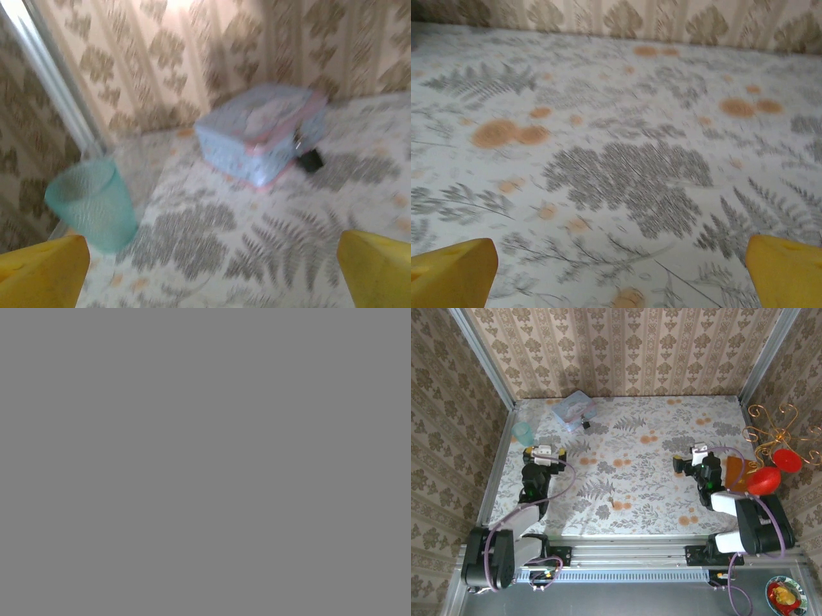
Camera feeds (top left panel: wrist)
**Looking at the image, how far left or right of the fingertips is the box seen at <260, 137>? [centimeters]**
6.3cm to the right

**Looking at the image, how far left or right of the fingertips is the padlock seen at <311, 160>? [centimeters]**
14.0cm to the right

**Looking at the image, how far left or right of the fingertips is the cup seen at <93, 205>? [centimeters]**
11.6cm to the left

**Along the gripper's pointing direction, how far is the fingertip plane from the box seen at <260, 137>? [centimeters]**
21.9cm

